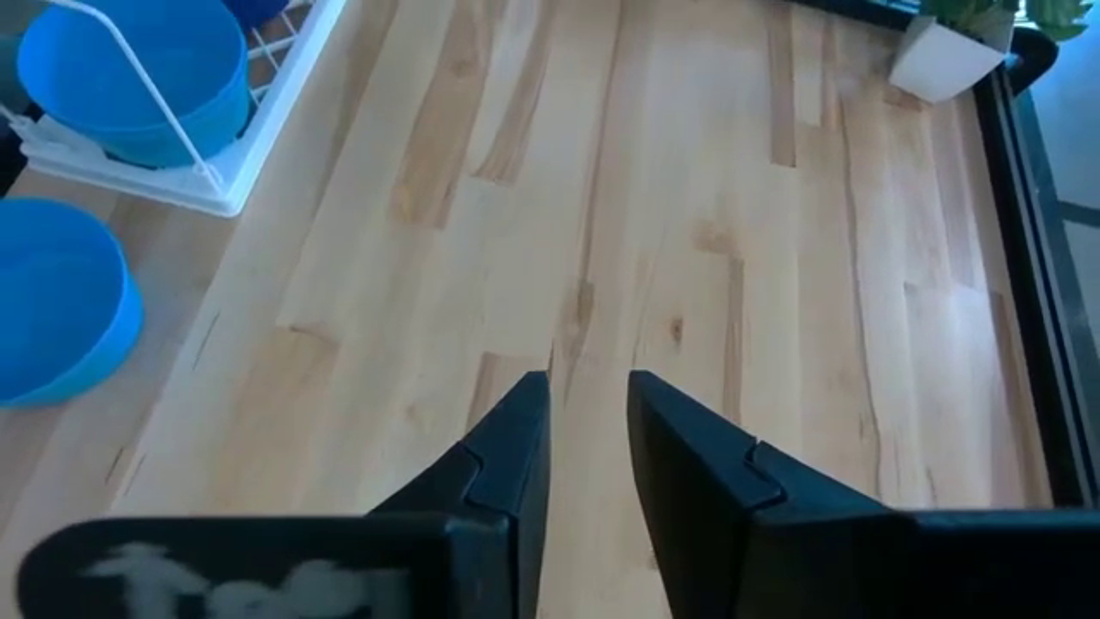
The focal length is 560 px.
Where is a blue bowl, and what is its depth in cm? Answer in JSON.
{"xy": [71, 300], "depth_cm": 32.6}
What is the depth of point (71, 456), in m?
0.302
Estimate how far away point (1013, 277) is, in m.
0.447
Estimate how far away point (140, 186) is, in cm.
35.8
